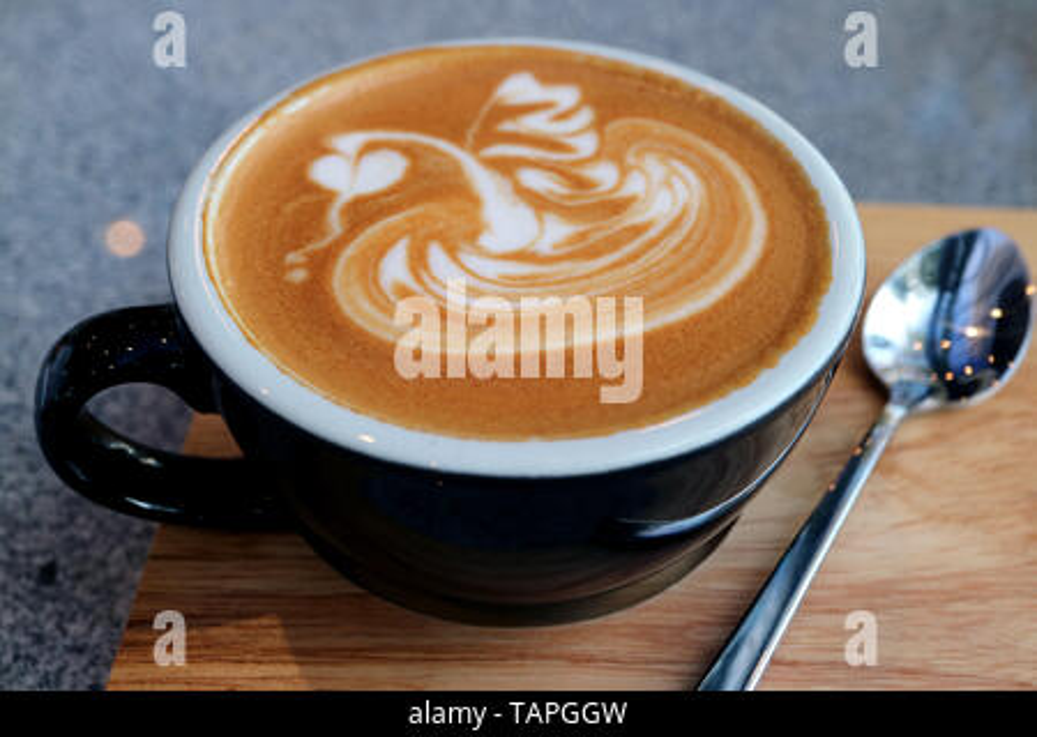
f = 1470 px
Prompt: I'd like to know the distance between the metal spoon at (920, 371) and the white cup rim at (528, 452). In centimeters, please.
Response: ~10.0 cm

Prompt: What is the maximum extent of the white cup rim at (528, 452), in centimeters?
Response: ~8.7 cm

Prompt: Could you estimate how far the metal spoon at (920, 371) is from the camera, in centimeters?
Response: ~25.8 cm

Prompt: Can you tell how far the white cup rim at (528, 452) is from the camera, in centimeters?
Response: ~18.7 cm

